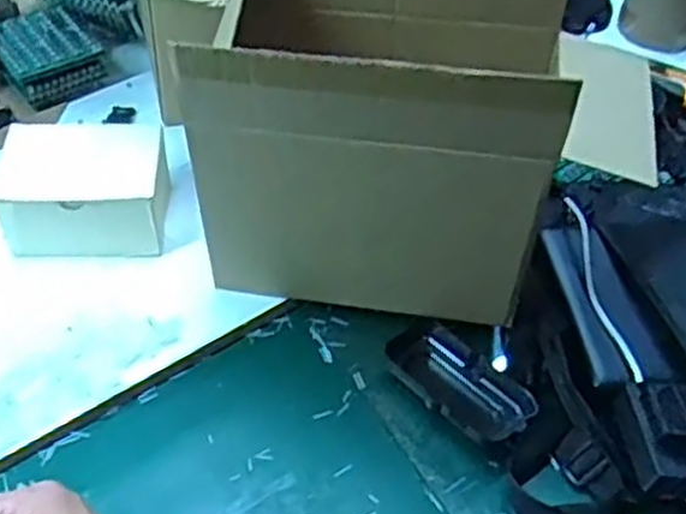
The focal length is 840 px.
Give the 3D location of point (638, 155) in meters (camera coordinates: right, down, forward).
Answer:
(0.176, -0.059, 0.527)

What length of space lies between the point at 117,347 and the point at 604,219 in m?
0.389

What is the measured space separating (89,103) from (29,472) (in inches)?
15.03

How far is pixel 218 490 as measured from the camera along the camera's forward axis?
54.6cm

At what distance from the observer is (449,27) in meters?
0.579

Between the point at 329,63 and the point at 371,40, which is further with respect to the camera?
the point at 371,40

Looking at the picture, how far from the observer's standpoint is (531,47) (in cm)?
57.3

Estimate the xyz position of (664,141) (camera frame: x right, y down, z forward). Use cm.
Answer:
(29.2, -10.3, 80.4)

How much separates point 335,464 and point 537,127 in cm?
25.4

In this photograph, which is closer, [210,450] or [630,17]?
[210,450]

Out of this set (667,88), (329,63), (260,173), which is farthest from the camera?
(667,88)

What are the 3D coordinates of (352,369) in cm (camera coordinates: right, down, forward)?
(0.7, 8.3, 61.9)

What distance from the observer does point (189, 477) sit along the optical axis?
1.816ft

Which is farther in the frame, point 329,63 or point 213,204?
point 213,204

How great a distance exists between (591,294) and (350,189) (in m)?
0.211

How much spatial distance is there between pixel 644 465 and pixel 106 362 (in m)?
0.367

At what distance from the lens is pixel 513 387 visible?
589 millimetres

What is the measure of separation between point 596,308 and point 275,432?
253 mm

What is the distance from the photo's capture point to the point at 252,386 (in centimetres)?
60.1

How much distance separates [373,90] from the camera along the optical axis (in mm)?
473

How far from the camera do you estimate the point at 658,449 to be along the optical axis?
0.544 metres

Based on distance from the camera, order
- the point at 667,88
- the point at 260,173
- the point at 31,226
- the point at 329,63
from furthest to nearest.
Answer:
the point at 667,88 > the point at 31,226 > the point at 260,173 > the point at 329,63

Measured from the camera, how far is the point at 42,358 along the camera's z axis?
1.817 feet
